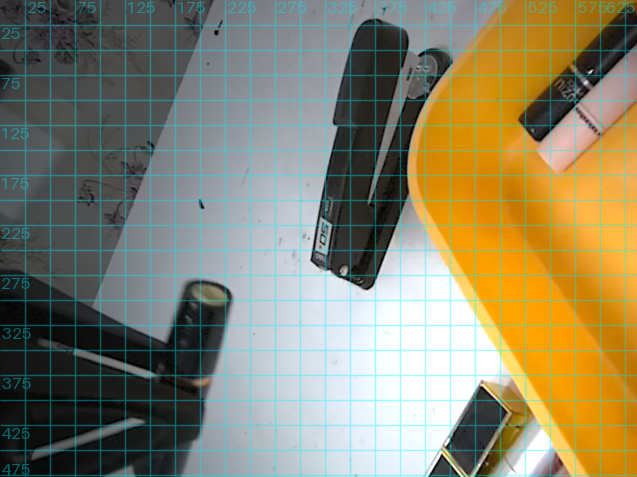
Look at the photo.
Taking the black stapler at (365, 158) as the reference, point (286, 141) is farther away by 13 cm.
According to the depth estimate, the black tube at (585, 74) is 30 cm from the camera.
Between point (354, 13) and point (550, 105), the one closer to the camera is point (550, 105).
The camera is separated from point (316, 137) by 50 cm.
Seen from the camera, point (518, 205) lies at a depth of 33 cm.
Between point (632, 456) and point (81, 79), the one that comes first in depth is point (632, 456).
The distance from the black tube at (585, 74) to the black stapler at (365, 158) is 14 cm.
